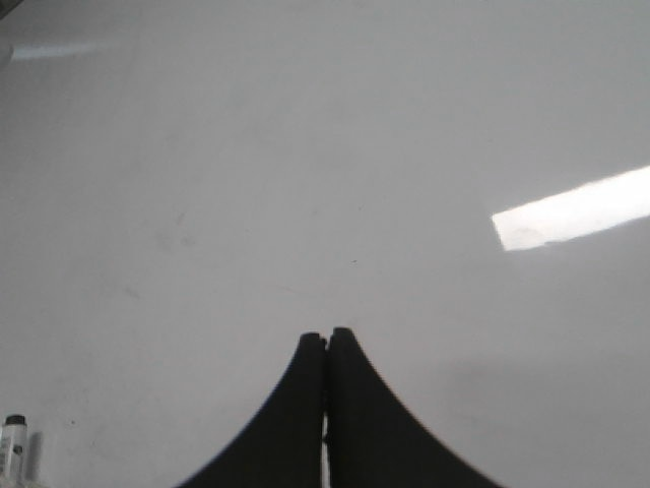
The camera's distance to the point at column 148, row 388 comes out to 34.3 centimeters.
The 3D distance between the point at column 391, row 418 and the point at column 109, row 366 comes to 35.0 centimeters.
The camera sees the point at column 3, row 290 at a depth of 49.7 centimeters.
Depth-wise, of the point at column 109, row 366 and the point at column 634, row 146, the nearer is the point at column 634, row 146.
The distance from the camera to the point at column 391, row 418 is 7.8 centimeters.
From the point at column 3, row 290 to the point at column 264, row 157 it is 32.6 centimeters.
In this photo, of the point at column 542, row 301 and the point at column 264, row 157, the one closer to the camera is the point at column 542, row 301.
